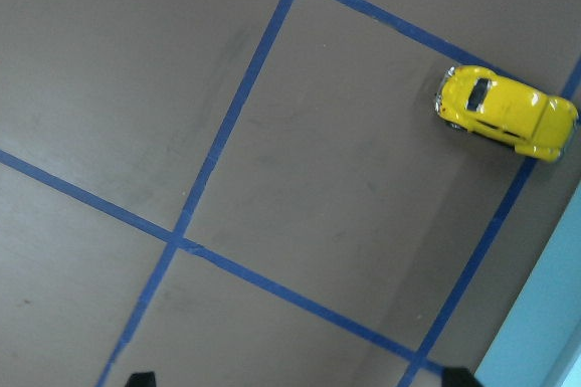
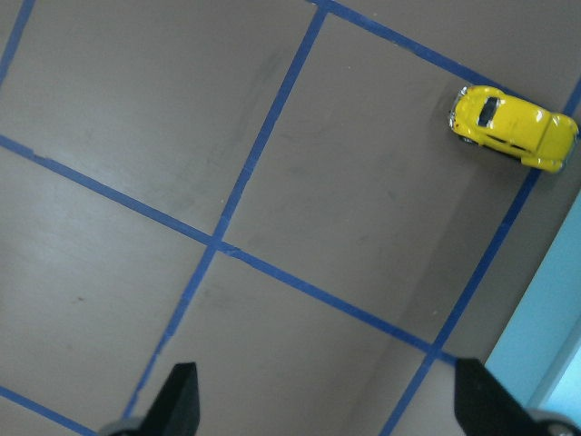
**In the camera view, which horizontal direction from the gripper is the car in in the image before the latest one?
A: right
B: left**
A

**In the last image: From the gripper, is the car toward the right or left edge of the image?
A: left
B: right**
B

